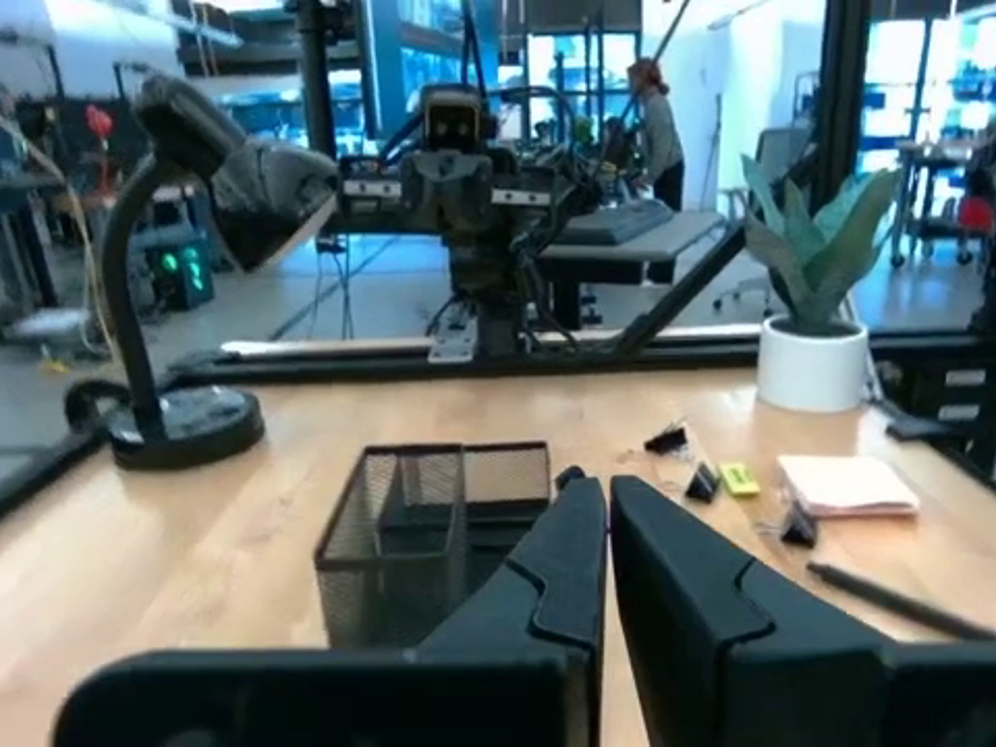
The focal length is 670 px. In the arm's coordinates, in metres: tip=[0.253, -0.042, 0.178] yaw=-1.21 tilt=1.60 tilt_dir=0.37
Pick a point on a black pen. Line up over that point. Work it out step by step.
Black pen: pixel (916, 611)
Going straight down, the gripper lands: below the picture
Gap right in the picture ≈ 0.186 m
Gap up in the picture ≈ 0.200 m
Picture right, in the arm's axes = (cos(yaw), sin(yaw)) = (cos(-1.21), sin(-1.21)) = (0.353, -0.936)
Picture up, in the arm's axes = (-sin(yaw), cos(yaw)) = (0.936, 0.353)
Move = gap right × picture right + gap up × picture up = 0.186 × (0.353, -0.936) + 0.200 × (0.936, 0.353) = (0.253, -0.103) m
Goal = tip + move = (0.253, -0.042) + (0.253, -0.103) = (0.506, -0.145) m
Length of the move = √(0.253² + (-0.103)²) = 0.273 m
Lined up to begin with (within 0.02 m)? 0.273 ≥ 0.02, so no
